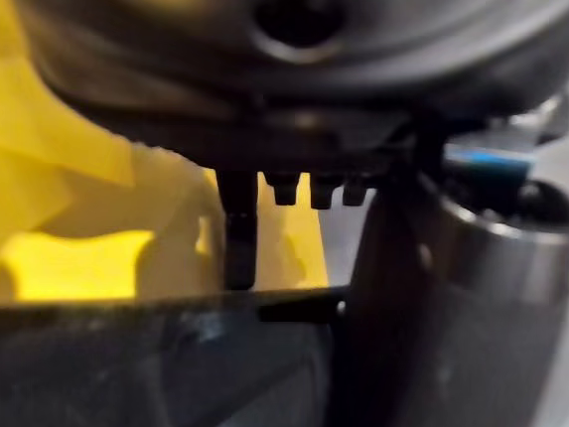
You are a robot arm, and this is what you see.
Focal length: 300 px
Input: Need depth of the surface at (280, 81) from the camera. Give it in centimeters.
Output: Approx. 4.5 cm.
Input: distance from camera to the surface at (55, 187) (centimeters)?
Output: Approx. 9.2 cm.
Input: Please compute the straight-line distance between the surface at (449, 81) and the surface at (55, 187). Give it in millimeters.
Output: Approx. 104 mm.
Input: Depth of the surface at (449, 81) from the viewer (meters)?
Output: Approx. 0.043 m.
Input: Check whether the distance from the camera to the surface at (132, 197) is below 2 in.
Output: No.
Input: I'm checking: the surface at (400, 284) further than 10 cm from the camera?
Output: No.
